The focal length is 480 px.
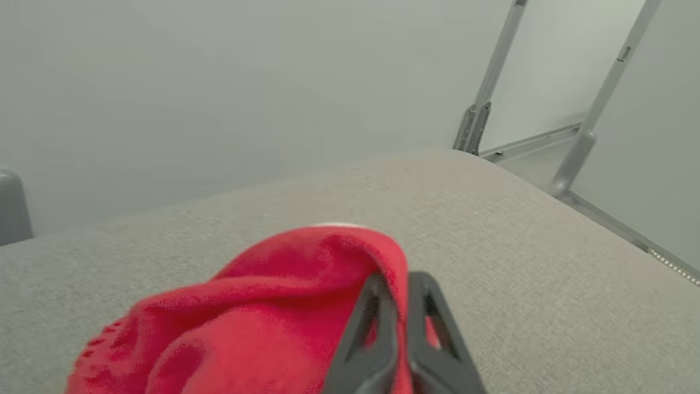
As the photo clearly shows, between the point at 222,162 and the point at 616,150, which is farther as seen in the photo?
the point at 616,150

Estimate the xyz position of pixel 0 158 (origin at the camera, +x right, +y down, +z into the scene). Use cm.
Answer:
(-37.0, -3.9, 56.3)

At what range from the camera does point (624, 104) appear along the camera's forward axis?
908 mm

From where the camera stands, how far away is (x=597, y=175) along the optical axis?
0.979 meters

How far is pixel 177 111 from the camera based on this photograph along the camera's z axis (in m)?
0.672

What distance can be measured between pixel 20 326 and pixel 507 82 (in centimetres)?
110.0

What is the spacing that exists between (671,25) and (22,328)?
0.998 meters

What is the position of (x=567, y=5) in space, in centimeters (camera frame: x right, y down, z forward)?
(51.0, -45.1, 113.4)

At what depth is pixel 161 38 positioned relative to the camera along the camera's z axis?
0.614 meters

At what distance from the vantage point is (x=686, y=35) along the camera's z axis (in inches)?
31.85

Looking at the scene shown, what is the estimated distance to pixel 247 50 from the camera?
0.696m

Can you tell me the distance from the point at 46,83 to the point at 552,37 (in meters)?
1.048

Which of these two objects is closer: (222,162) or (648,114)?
(222,162)

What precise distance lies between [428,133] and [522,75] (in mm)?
305

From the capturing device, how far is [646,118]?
88.5 centimetres

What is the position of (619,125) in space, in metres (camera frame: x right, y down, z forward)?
(0.534, -0.144, 0.923)

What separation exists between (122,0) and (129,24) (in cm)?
2.5

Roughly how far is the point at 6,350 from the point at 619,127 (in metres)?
0.997

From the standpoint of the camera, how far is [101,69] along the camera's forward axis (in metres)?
0.588

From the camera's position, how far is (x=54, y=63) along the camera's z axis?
555mm
